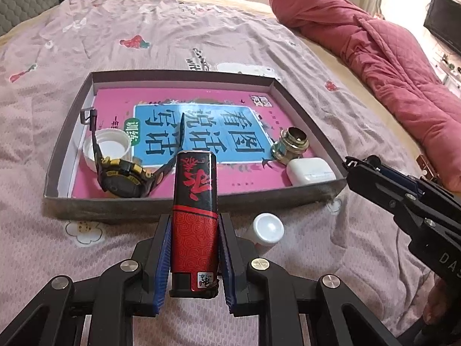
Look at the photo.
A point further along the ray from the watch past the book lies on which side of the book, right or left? right
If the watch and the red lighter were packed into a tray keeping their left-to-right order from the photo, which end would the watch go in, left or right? left
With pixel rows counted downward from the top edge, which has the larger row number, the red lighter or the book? the red lighter
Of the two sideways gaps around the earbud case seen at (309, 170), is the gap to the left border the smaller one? no
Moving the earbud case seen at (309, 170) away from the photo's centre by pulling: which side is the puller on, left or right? right
